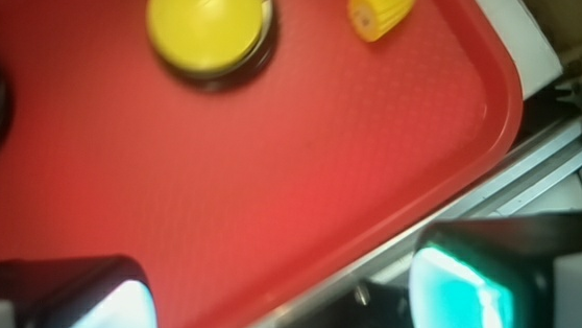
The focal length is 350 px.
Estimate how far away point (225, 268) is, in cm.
23.4
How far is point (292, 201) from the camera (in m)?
0.235
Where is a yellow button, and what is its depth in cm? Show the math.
Pixel: (204, 2)
Opposite edges: (147, 13), (262, 13)
Size in the image = 262 − 147 = 115 px
Actual size ≈ 6.8 cm
Distance = focal length × actual size ÷ size in the image = 350 × 6.8 ÷ 115 = 20.7 cm
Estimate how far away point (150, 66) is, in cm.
23.6
